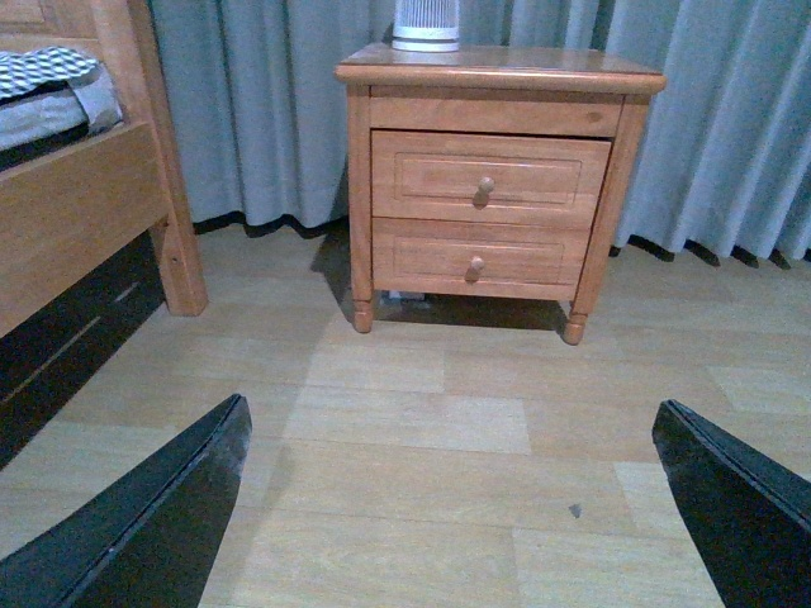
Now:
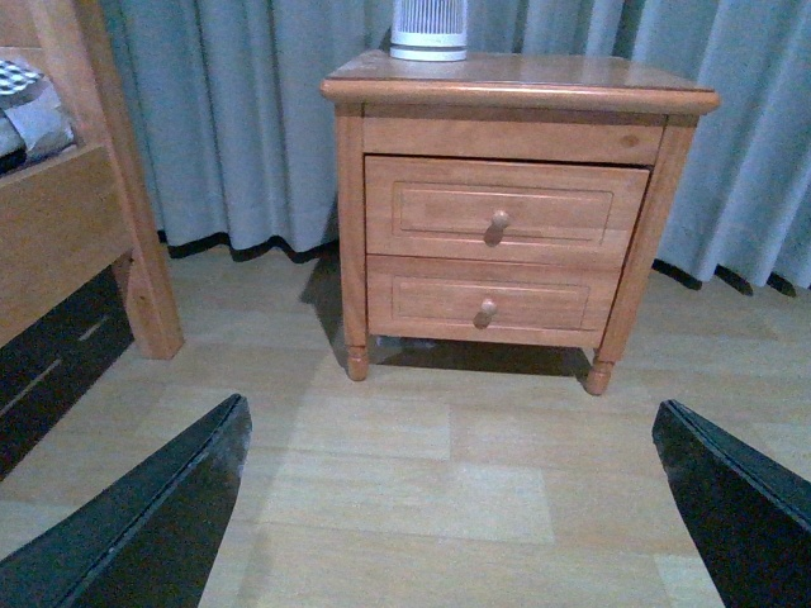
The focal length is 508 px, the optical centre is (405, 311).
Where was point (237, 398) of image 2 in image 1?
on the gripper
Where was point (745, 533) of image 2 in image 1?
on the gripper
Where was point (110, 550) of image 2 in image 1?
on the gripper
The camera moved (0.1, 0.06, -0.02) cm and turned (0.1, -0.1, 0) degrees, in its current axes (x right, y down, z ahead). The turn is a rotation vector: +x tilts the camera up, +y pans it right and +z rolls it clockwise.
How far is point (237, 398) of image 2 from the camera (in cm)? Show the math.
Same point in image 1: it moves with the camera, so can't triangulate
Depth ≈ 9.9 cm
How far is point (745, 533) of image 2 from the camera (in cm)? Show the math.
Same point in image 1: it moves with the camera, so can't triangulate
Depth ≈ 7.8 cm
